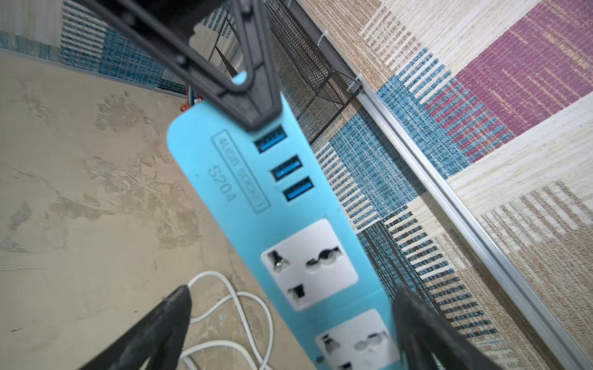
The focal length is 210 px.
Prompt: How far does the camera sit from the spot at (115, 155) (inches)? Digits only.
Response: 16.1

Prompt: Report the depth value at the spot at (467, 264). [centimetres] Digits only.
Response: 38.0

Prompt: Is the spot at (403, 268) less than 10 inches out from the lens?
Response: no

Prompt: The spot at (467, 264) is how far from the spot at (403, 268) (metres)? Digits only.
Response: 0.110

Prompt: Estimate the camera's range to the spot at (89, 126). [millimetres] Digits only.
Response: 408

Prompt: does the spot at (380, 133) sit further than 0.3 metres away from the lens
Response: yes

